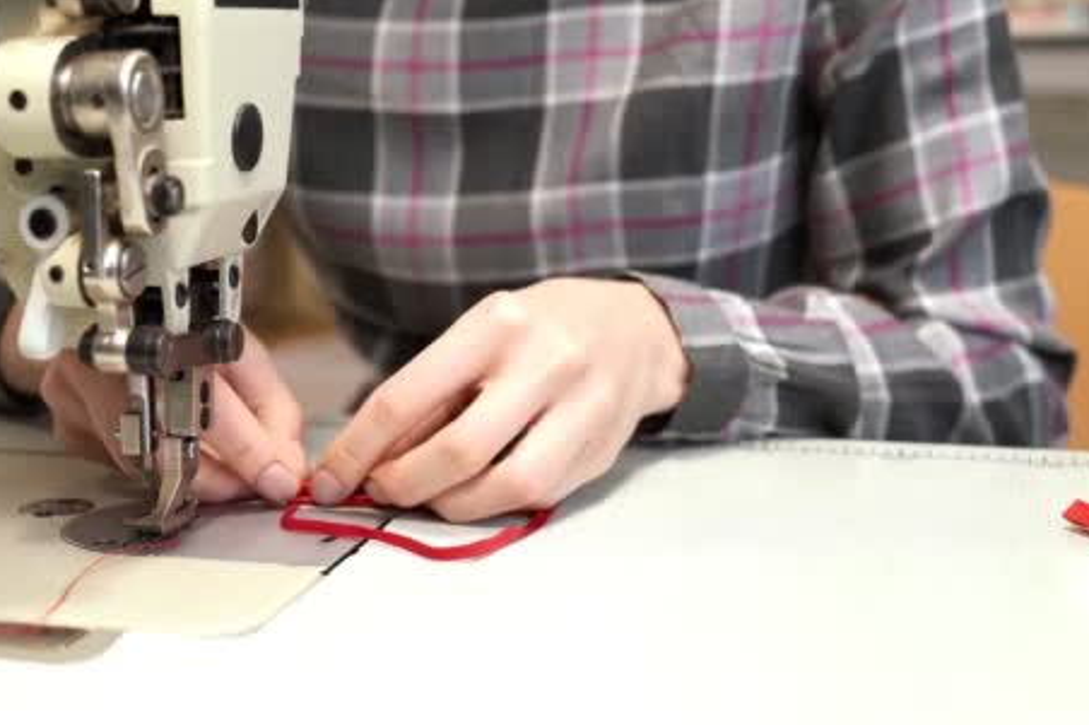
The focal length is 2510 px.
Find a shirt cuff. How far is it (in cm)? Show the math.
Position in the image: (704, 362)
Endpoints: (692, 285), (709, 439)
Size in the image = √((709 - 692)² + (439 - 285)²) = 155 px
Actual size ≈ 7.0 cm
Depth = focal length · actual size / size in the image = 2510 · 7.0 / 155 = 113.4 cm
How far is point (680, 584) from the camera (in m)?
0.960
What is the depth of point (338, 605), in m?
0.950
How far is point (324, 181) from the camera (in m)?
1.336
